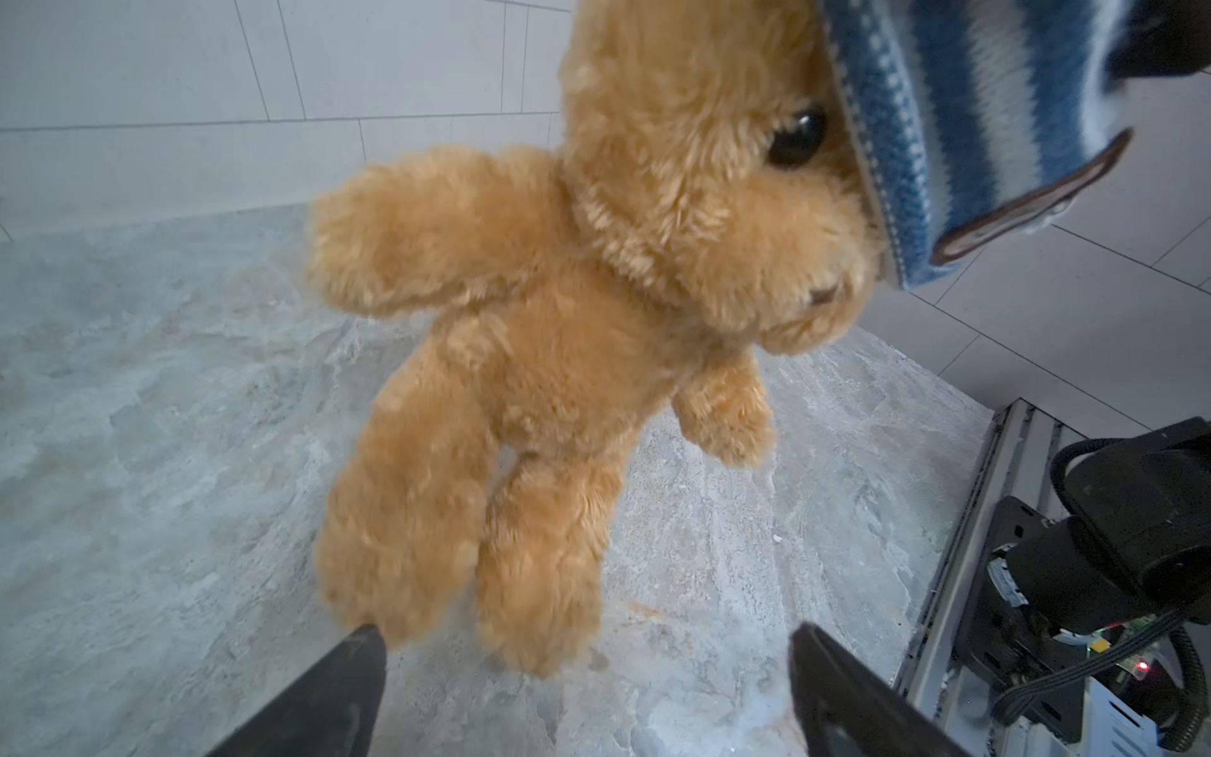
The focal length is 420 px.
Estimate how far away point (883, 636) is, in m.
0.300
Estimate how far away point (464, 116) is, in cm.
61.2
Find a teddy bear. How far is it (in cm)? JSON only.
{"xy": [607, 264], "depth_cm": 11.8}
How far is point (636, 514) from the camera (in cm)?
32.2
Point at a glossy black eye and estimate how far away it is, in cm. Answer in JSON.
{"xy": [796, 143], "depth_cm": 9.0}
